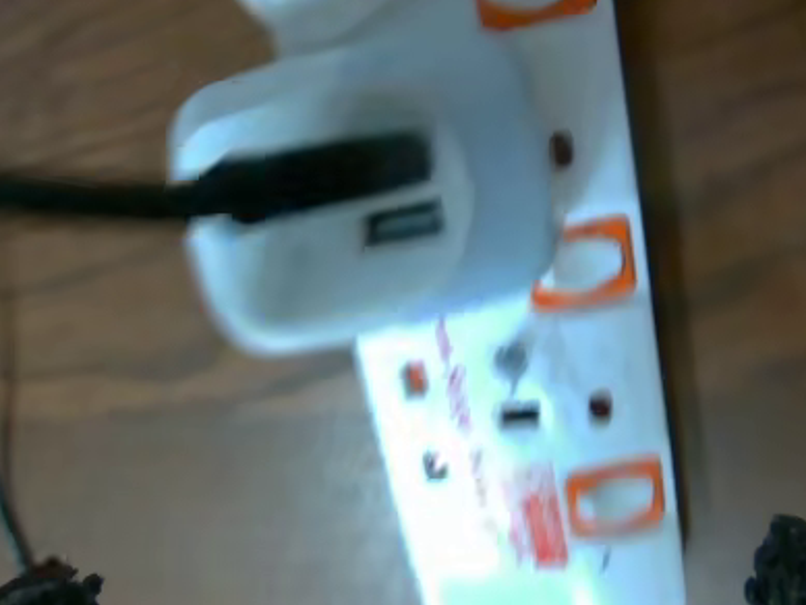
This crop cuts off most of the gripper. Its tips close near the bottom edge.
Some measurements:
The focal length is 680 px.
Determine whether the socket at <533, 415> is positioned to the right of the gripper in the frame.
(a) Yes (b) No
a
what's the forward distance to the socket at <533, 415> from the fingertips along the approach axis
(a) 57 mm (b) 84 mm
a
